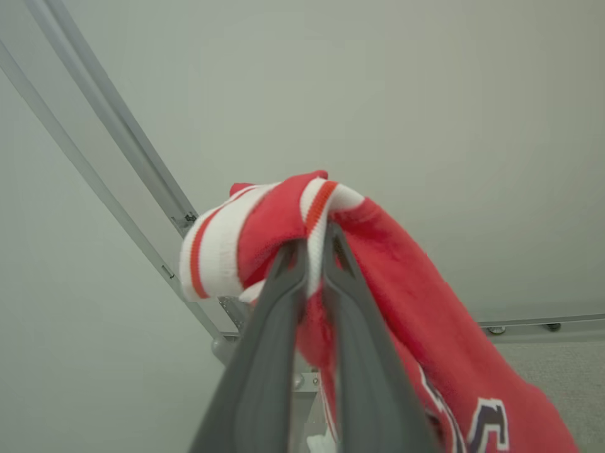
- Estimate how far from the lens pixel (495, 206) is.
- About 0.483 meters.
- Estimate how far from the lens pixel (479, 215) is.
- About 0.499 meters.
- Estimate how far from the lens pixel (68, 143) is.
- About 0.458 meters.
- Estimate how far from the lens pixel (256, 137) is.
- About 0.491 meters.
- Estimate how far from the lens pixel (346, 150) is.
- About 0.477 meters.
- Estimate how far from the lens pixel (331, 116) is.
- About 0.449 meters.
